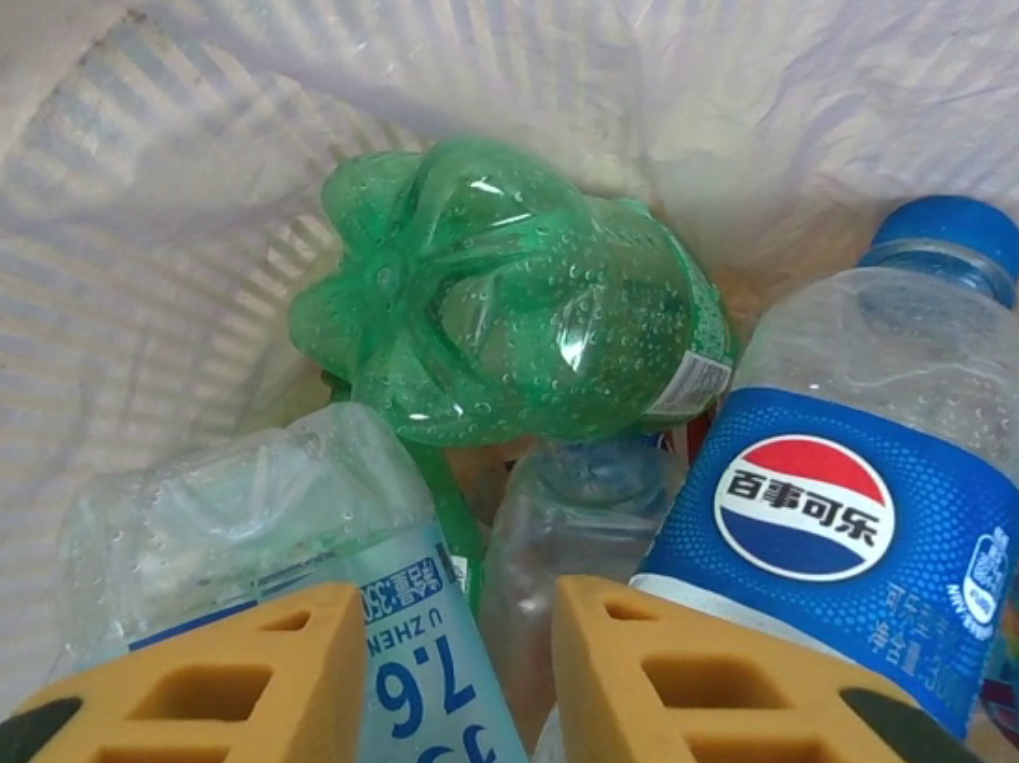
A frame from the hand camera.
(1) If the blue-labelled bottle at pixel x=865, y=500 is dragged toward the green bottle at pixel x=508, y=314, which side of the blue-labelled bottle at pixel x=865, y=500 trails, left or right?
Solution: right
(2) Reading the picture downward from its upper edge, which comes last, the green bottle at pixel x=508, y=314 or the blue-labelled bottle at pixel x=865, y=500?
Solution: the blue-labelled bottle
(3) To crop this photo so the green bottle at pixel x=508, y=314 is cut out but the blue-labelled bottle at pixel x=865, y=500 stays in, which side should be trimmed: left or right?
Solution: left
